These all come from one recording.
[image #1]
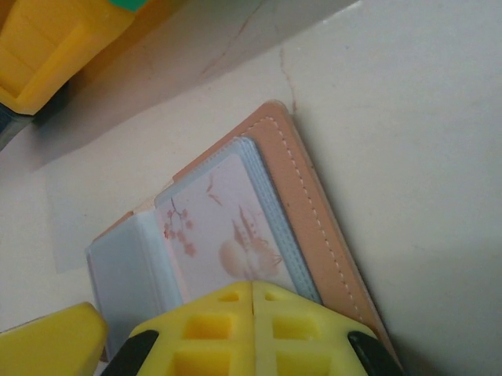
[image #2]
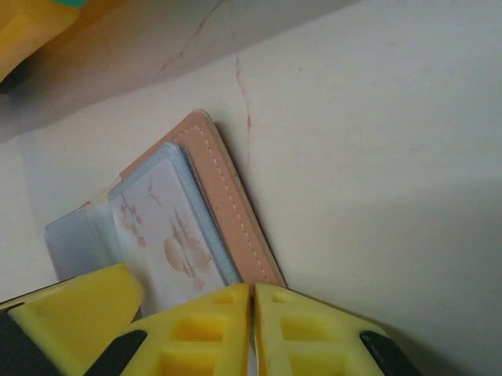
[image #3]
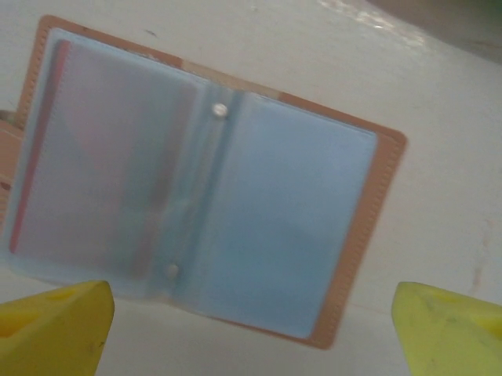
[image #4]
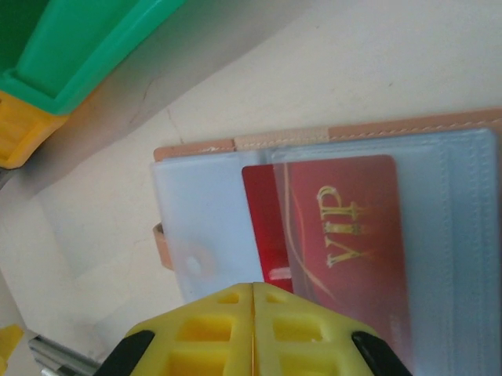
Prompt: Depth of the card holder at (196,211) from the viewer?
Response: 16.2 centimeters.

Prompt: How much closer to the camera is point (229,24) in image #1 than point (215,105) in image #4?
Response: 3.0 centimeters.

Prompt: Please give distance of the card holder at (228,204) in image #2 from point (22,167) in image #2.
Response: 22.3 centimeters.

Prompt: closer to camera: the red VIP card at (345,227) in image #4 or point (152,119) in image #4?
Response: The red VIP card at (345,227) in image #4.

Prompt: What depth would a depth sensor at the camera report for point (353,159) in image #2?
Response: 7.0 centimeters.

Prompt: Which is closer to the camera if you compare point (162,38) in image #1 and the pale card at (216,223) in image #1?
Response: The pale card at (216,223) in image #1.

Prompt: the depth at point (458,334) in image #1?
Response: 6.7 centimeters.

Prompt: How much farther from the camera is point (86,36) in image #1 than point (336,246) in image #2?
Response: 3.0 centimeters.

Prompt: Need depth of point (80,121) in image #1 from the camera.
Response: 19.6 centimeters.

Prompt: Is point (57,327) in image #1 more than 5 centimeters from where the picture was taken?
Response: Yep.

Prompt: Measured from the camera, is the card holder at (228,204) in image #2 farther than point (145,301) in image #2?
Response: Nope.

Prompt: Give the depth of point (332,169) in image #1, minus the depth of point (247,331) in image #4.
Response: 2.1 centimeters.

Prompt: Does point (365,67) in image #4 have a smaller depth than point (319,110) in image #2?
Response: Nope.

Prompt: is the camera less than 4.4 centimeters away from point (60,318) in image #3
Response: Nope.

